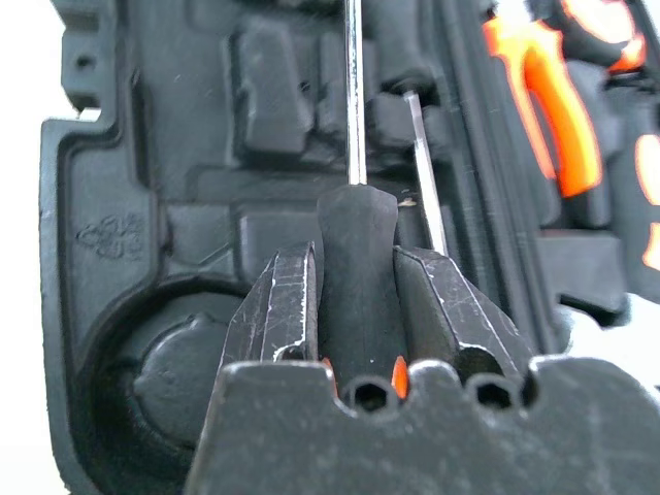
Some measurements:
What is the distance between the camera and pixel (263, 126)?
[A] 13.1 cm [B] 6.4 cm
A
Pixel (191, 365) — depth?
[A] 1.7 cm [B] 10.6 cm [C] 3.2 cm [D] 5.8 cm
B
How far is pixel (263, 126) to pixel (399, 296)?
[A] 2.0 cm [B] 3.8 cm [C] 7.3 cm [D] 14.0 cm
C
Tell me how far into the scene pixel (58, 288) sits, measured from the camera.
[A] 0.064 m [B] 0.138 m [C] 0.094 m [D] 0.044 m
C
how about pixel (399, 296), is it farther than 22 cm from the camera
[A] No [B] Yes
A
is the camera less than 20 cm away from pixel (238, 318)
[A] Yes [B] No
A
